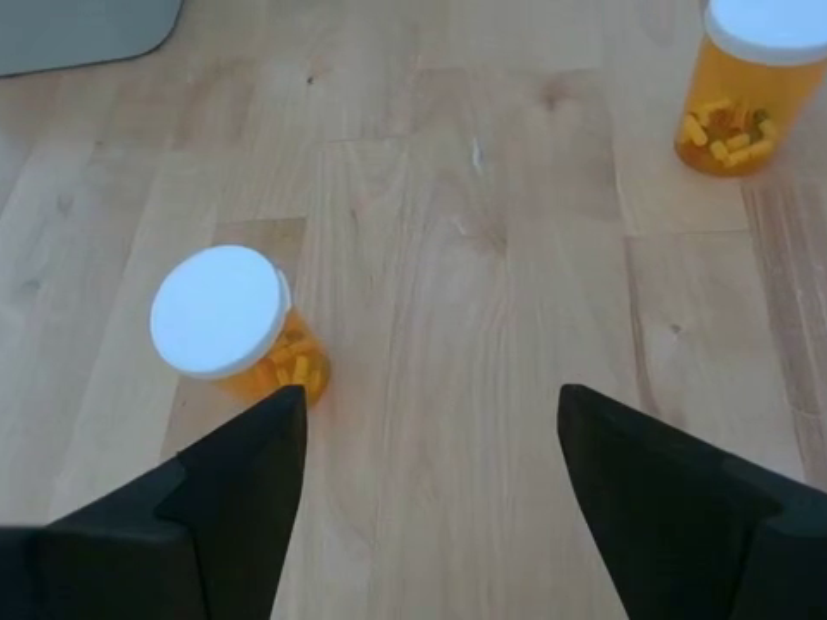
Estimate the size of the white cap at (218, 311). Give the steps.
True size ~ 4.4 cm
Opposite edges: (168, 362), (269, 261)
Size in the image = sqrt((269 - 168)**2 + (362 - 261)**2) = 143 px
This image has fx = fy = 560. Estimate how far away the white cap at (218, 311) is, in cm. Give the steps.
Distance = focal length * true size / size in the image = 560 * 4.4 / 143 = 17.2 cm
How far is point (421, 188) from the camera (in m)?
0.260
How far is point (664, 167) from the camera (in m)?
0.237
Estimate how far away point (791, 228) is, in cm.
21.4
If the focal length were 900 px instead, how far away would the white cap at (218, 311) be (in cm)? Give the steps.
Distance = focal length * true size / size in the image = 900 * 4.4 / 143 = 27.7 cm
